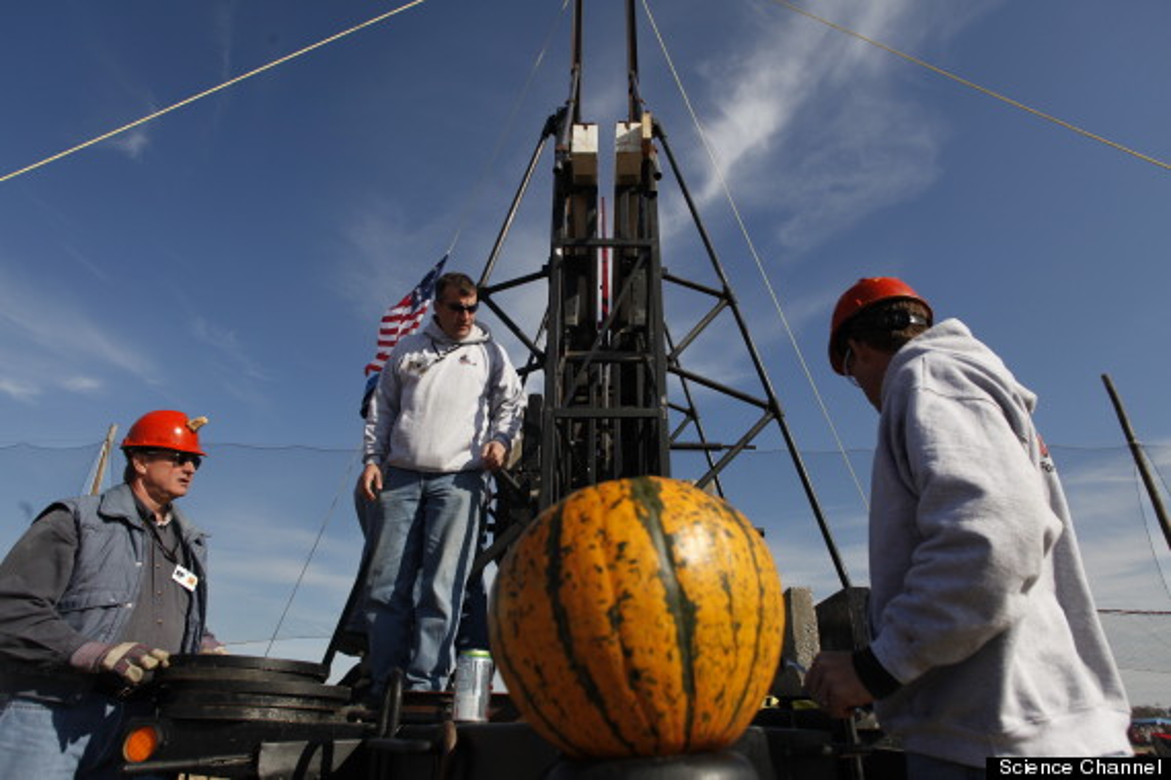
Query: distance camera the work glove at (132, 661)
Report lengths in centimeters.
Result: Around 209.4 cm.
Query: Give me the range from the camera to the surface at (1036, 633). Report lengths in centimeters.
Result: Around 124.3 cm.
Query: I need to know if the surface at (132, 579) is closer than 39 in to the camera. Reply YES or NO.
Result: NO.
